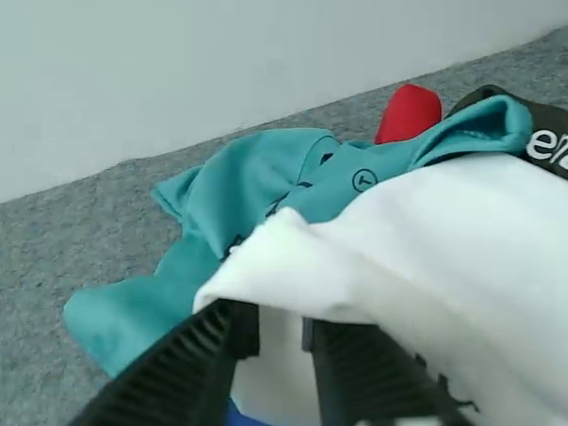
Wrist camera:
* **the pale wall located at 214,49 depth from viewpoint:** 349 mm.
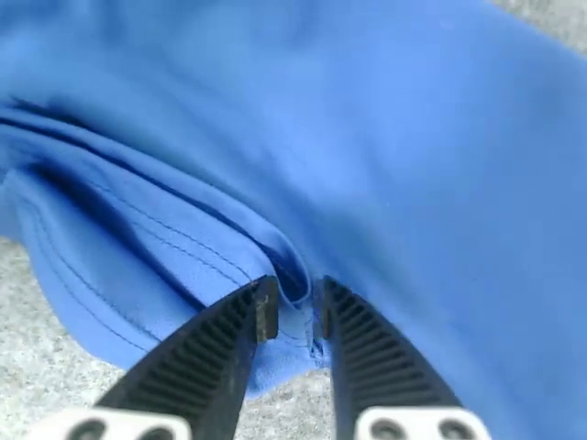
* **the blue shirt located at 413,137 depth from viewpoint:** 137 mm.
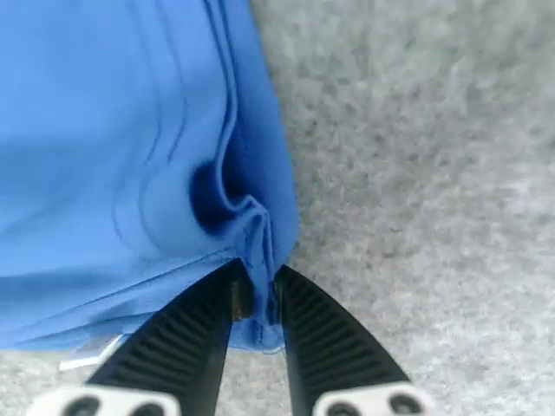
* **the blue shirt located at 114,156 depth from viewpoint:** 111 mm.
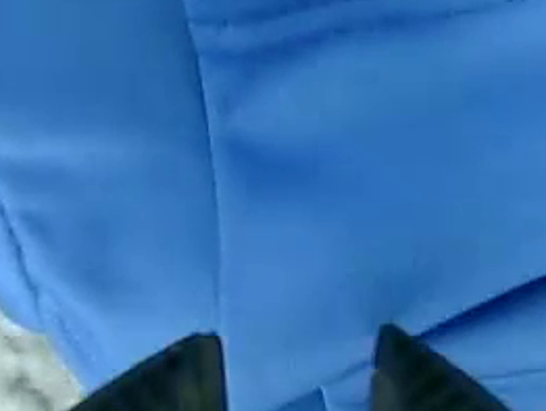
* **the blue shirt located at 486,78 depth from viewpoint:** 128 mm.
